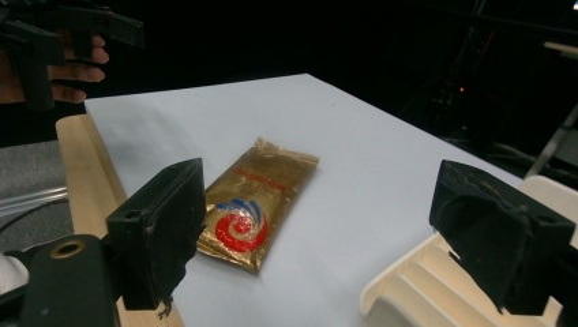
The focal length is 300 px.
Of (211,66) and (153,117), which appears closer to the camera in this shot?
(153,117)

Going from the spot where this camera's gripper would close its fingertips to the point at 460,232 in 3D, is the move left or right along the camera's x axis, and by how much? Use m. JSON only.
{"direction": "right", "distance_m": 0.039}

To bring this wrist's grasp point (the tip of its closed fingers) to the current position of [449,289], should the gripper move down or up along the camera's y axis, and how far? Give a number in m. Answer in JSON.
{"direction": "down", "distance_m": 0.079}

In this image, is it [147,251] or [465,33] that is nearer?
[147,251]

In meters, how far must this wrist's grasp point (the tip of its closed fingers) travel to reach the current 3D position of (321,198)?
0.253

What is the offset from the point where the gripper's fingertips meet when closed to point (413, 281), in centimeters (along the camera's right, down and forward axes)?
(8.3, 8.0, 10.4)

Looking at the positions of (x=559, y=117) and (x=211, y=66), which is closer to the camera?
(x=211, y=66)

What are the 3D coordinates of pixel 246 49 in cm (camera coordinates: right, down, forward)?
(-19.1, -51.1, 133.1)

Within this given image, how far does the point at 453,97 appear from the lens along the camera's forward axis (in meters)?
1.828

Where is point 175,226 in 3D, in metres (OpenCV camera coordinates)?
(-0.030, 0.017, 0.078)

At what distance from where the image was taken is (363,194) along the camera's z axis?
14.83 inches

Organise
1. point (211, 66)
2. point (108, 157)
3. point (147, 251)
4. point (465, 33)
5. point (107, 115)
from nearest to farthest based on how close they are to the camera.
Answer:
point (147, 251), point (108, 157), point (107, 115), point (211, 66), point (465, 33)

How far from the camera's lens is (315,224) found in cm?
32.2

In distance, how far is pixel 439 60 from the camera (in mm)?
1472

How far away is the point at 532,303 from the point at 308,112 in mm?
521

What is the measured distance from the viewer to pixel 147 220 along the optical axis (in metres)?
0.065

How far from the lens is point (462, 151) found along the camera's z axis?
50.6 cm

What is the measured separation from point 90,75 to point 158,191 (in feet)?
1.111

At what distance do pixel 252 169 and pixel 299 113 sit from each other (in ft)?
0.803

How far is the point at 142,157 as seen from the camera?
389 millimetres

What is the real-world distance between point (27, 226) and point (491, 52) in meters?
2.426

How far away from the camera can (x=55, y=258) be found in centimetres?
5.9

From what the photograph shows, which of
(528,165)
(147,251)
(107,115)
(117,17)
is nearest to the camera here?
(147,251)

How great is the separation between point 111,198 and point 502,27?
3.982 ft

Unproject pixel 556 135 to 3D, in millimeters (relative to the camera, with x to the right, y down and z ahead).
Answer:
(1312, -135, 1438)

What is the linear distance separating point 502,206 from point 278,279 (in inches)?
8.72

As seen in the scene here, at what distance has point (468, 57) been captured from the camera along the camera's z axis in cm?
171.7
